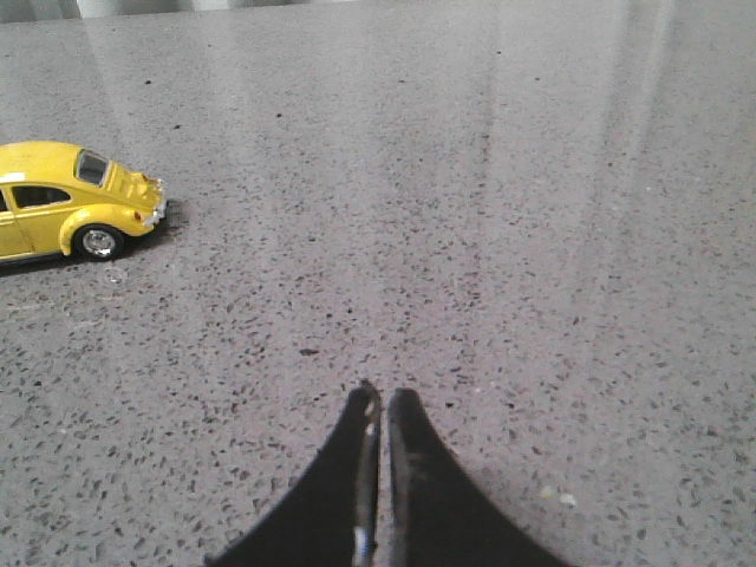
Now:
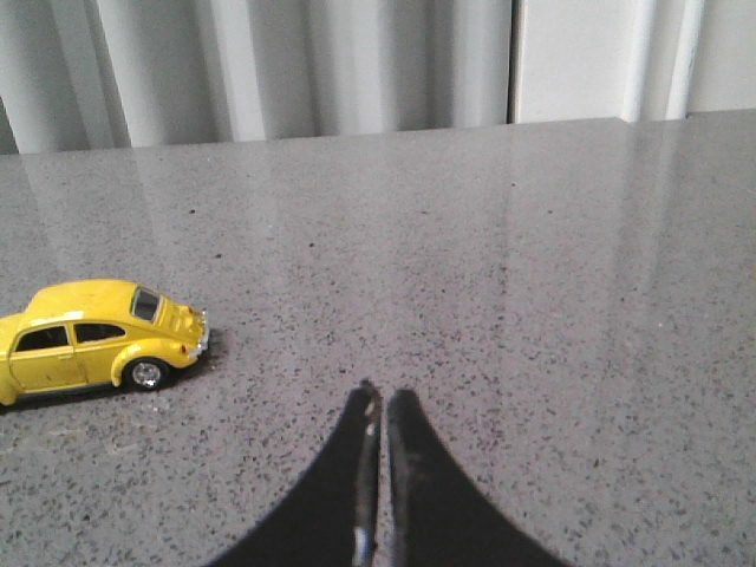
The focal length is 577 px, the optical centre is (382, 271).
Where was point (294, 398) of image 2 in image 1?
[261, 266]
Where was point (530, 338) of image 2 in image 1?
[512, 204]
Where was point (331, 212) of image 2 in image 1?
[301, 81]
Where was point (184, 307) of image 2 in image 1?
[137, 174]
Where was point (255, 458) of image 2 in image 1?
[219, 324]
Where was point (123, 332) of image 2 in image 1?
[68, 196]
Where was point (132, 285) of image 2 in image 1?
[77, 148]
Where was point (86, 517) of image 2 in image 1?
[38, 383]
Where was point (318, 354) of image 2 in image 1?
[286, 224]
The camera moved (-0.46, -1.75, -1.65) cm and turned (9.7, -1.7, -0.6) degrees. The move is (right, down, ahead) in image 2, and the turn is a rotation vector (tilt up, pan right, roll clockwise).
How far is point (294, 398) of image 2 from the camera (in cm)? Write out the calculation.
In image 1: (261, 266)
Lens distortion: small
Corrected for the turn = (261, 266) rotated by (-9.7, 1.7, 0.6) degrees = (277, 363)
Disparity in y = 363 - 398 = -35 px
Pixels from centre = 363 - 271 = 92 px
Depth = (focal length * move down - pixels from centre * move ahead) / disparity = (577 * (-1.75) - 92 * (-1.65)) / (-35) = (-1009.75 - (-151.8)) / (-35) = -857.95 / (-35) = 24.5 cm
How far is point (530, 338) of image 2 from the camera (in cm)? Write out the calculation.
In image 1: (512, 204)
Lens distortion: small
Corrected for the turn = (512, 204) rotated by (-9.7, 1.7, 0.6) degrees = (530, 303)
Disparity in y = 303 - 338 = -35 px
Pixels from centre = 303 - 271 = 32 px
Depth = (focal length * move down - pixels from centre * move ahead) / disparity = (577 * (-1.75) - 32 * (-1.65)) / (-35) = (-1009.75 - (-52.8)) / (-35) = -956.95 / (-35) = 27.3 cm
